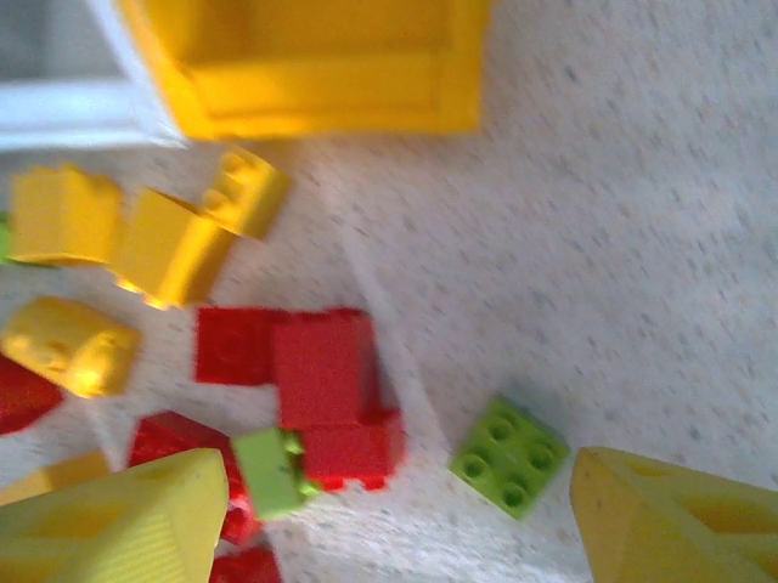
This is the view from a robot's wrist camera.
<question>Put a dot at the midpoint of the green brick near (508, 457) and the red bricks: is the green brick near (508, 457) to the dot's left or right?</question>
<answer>right</answer>
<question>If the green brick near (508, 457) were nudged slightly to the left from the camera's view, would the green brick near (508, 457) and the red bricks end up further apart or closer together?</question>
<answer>closer together</answer>
